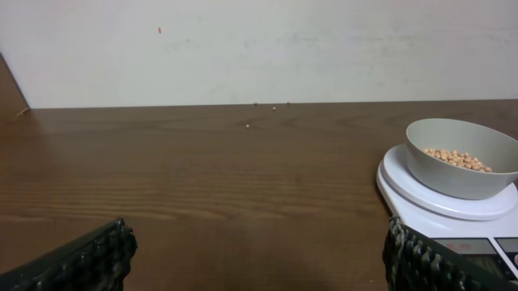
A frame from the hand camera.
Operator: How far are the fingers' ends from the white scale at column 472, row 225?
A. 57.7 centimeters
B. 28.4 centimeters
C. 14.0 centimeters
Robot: B. 28.4 centimeters
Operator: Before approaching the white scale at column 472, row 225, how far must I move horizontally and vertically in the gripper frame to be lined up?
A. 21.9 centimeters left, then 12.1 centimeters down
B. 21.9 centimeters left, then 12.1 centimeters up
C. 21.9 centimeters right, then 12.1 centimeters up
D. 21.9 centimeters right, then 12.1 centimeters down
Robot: D. 21.9 centimeters right, then 12.1 centimeters down
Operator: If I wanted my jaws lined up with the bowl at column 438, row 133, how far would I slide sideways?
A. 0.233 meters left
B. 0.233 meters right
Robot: B. 0.233 meters right
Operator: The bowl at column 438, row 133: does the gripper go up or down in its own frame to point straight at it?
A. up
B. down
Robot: B. down
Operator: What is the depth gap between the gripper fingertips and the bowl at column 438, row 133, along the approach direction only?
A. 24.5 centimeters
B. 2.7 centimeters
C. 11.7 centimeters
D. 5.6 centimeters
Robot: A. 24.5 centimeters
